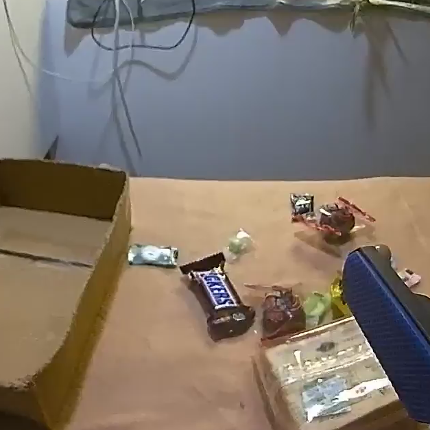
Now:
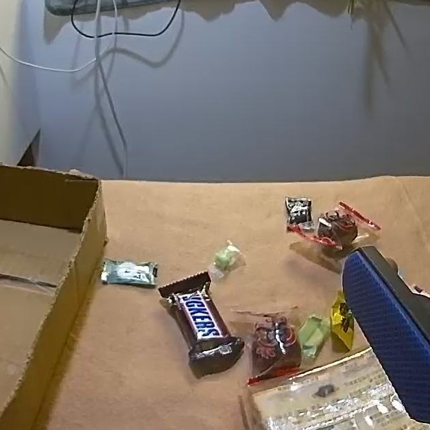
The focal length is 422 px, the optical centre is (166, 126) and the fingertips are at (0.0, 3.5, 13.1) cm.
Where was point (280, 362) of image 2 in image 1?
[287, 324]
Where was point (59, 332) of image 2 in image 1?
[93, 304]
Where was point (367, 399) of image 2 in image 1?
[363, 352]
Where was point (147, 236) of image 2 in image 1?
[168, 225]
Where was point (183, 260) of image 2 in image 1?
[200, 246]
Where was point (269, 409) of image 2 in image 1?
[279, 360]
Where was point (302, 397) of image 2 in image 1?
[306, 350]
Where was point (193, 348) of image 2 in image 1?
[211, 316]
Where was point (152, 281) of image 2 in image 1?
[173, 262]
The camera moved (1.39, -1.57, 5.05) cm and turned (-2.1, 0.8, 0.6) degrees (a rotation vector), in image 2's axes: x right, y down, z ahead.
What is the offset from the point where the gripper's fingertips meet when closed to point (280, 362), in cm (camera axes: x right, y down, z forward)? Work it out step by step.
In image 1: (287, 324)
Lens distortion: too large to triangulate
Depth ≈ 23.0 cm
Right of the camera ≈ 7.2 cm
Down from the camera ≈ 14.9 cm
From the fingertips = (right, down, depth) - fingertips = (7.2, 14.9, 23.0) - (0.0, 3.5, 13.1) = (7.2, 11.4, 9.9) cm
Between the fingers? no
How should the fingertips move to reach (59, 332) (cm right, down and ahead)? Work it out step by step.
In image 1: (93, 304)
Lens distortion: too large to triangulate
Depth ≈ 24.7 cm
Right of the camera ≈ -7.1 cm
Down from the camera ≈ 13.5 cm
From the fingertips = (right, down, depth) - fingertips = (-7.1, 13.5, 24.7) - (0.0, 3.5, 13.1) = (-7.1, 10.0, 11.6) cm
Between the fingers? no
